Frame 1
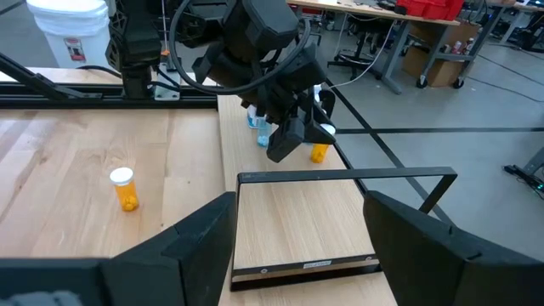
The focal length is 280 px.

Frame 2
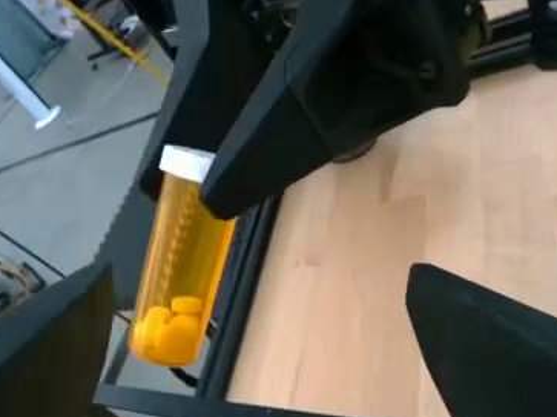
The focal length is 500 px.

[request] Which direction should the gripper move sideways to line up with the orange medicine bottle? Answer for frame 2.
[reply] left
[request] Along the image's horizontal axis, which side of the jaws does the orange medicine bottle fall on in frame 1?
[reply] left
